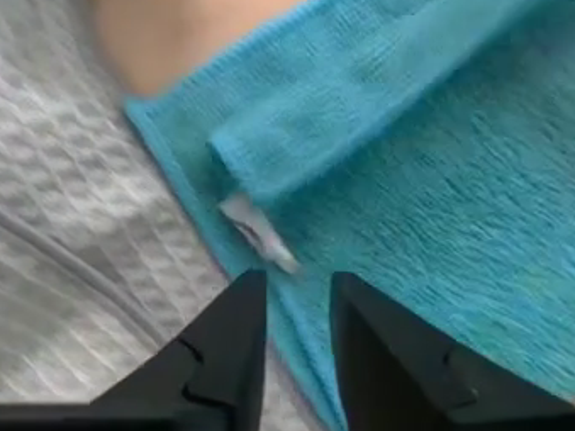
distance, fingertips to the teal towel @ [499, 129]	4.3 inches
